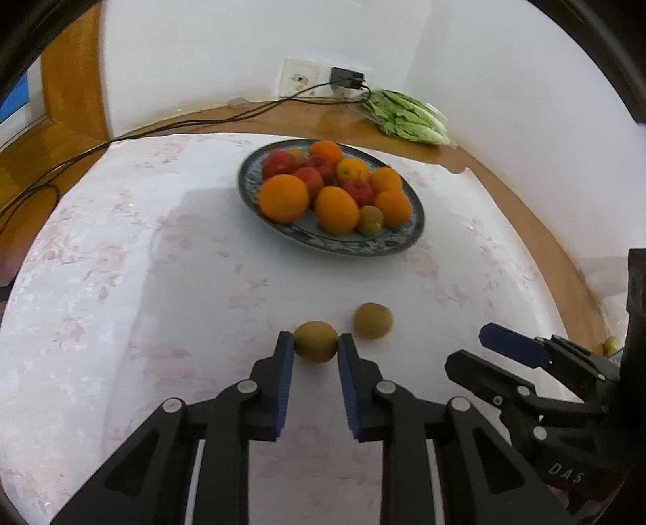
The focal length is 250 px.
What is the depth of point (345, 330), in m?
0.151
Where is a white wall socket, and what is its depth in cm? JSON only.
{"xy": [318, 78], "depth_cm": 40.7}
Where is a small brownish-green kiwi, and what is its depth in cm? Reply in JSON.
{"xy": [315, 341], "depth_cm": 11.8}
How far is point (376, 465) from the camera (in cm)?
10.5
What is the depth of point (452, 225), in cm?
25.0
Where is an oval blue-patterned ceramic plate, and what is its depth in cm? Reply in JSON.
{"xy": [363, 246], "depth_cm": 18.4}
